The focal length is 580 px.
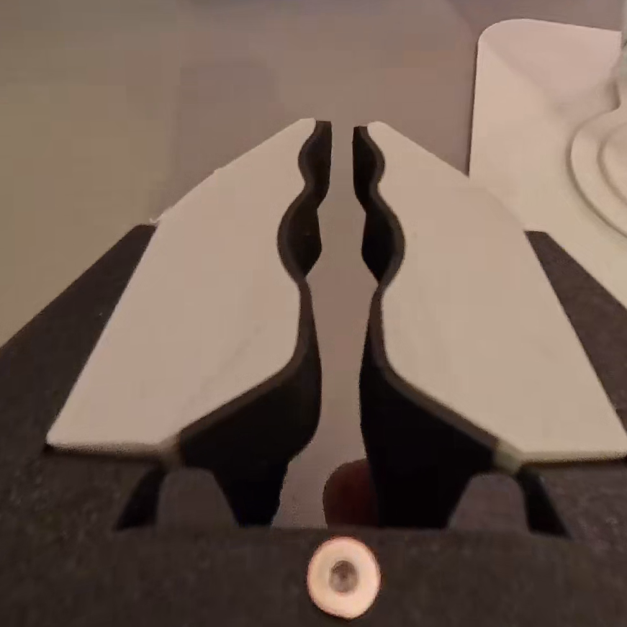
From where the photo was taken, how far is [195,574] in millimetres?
56

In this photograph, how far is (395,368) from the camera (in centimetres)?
7.5

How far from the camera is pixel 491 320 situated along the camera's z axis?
7.9 centimetres

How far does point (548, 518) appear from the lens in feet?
0.21

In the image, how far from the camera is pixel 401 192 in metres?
0.10

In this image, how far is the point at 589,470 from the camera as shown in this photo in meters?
0.07

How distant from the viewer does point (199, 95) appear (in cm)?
26.5

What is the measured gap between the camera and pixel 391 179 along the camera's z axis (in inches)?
4.01
